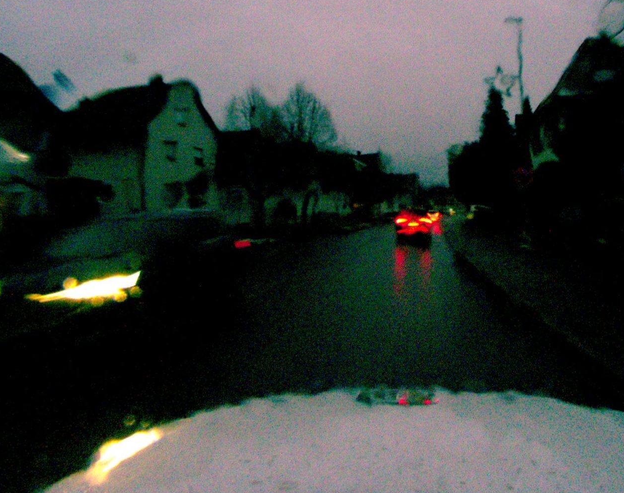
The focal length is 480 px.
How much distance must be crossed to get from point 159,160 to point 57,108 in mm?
10225

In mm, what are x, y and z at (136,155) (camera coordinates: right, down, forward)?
(-10609, -5674, 32098)

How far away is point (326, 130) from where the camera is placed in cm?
3895

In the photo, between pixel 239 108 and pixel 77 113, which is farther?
pixel 77 113

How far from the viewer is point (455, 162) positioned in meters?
39.8

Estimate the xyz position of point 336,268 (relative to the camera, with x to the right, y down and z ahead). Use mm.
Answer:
(731, 582, 12936)

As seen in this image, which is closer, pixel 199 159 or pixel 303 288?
pixel 303 288

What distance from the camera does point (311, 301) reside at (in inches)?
331

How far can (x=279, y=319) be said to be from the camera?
23.6 feet

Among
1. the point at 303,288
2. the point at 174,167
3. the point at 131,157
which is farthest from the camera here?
the point at 174,167

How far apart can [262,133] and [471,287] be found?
21.6 m

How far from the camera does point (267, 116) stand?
28.7 metres

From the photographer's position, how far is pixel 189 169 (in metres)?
35.8

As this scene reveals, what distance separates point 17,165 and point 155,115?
12266mm

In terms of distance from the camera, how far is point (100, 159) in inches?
1307

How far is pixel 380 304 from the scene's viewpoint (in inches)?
311

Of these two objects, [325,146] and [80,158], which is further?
[325,146]

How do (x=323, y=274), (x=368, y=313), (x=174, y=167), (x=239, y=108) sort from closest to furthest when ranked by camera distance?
(x=368, y=313)
(x=323, y=274)
(x=239, y=108)
(x=174, y=167)

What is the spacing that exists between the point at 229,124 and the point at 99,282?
25854 mm

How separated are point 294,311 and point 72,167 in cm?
3084

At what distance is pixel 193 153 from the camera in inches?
1429

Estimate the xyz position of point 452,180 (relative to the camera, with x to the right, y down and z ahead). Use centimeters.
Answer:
(1267, -577, 4139)

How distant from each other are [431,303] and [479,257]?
6.62 metres
